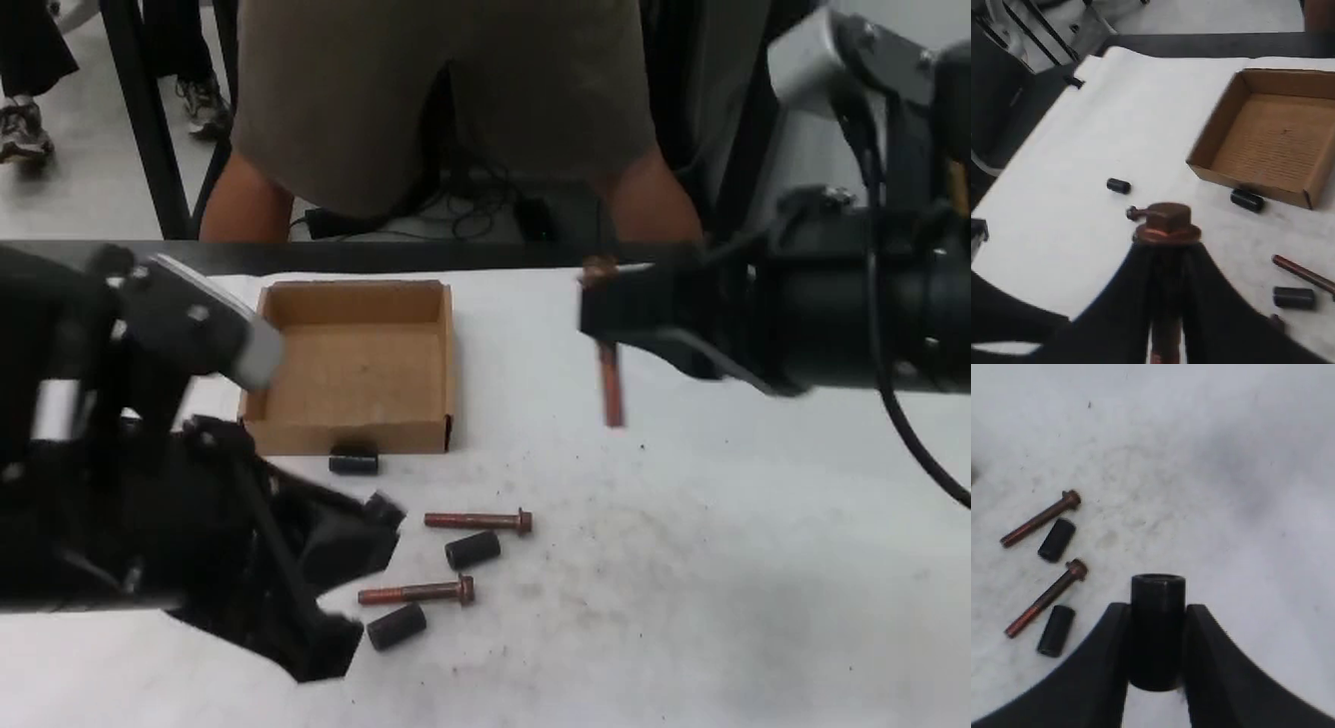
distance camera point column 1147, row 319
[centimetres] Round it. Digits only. 10
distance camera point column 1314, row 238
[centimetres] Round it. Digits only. 37
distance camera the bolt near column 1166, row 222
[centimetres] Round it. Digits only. 11
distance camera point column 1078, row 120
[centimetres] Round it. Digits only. 70
